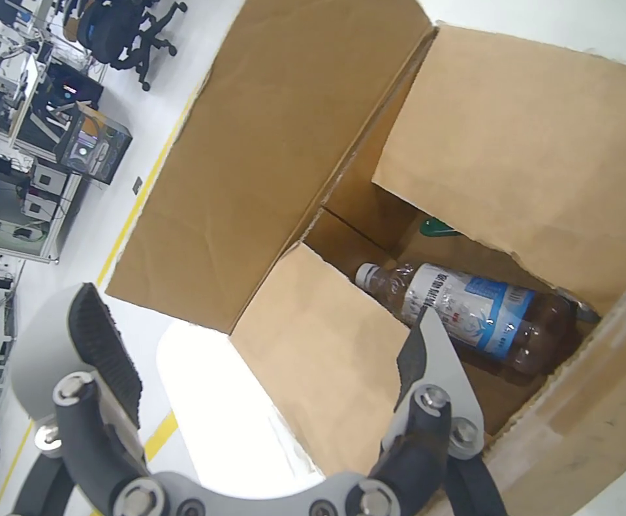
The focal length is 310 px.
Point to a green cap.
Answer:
[435,228]

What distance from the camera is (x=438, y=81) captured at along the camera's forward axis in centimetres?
24.7

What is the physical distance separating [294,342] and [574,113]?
22.3cm

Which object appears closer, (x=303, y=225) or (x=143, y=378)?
(x=303, y=225)

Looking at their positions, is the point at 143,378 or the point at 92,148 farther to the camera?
the point at 92,148

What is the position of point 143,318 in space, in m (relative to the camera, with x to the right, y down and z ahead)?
(-1.043, 0.364, 1.774)

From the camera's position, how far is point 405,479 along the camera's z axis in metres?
0.066

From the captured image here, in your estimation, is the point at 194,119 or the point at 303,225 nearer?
the point at 194,119

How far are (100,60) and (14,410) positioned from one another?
383.2 cm

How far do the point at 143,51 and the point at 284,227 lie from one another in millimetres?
2869

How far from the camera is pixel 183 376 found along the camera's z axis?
0.549 m

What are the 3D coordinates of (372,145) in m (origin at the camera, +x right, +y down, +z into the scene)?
(0.048, -0.092, 0.278)

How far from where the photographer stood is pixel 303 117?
24.5 cm

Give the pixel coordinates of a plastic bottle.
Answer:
(473, 321)

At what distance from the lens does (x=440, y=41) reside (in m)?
0.251

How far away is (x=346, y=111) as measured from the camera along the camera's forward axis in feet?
0.848

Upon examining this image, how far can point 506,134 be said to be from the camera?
0.211m

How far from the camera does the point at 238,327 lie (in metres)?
0.288

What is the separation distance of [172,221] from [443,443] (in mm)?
218
